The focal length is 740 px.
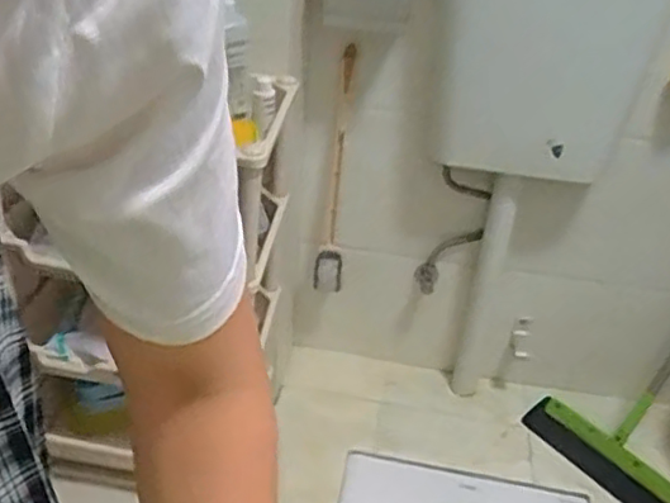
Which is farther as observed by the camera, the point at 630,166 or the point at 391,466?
the point at 391,466

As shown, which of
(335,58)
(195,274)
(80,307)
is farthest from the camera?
(335,58)

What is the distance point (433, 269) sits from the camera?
1.46 metres

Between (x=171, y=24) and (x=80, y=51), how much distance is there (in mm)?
28

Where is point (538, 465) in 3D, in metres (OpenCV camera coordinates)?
(0.387, 0.407, 1.428)

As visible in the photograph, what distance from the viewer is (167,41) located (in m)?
0.22

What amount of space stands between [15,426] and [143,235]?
1.359 feet

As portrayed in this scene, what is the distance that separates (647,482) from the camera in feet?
4.40

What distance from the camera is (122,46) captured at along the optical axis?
215mm

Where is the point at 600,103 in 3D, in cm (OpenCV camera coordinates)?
(41.6, -23.2, 119.1)

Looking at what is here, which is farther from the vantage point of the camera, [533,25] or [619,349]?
[619,349]

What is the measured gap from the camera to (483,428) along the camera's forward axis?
149.0cm

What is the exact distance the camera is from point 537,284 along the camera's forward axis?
147.9 centimetres

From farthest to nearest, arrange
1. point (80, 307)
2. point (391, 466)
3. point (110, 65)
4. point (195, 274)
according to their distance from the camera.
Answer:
point (391, 466) → point (80, 307) → point (195, 274) → point (110, 65)

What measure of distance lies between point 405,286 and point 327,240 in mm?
188

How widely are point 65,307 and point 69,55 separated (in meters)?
1.00

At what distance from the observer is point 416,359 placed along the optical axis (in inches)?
60.99

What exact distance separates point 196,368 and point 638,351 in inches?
49.75

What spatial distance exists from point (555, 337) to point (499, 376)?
138 mm

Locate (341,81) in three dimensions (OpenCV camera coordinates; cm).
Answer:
(1.0, -29.0, 127.6)

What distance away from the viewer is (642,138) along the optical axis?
1217mm

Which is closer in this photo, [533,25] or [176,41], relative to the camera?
[176,41]

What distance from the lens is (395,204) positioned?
4.556 ft
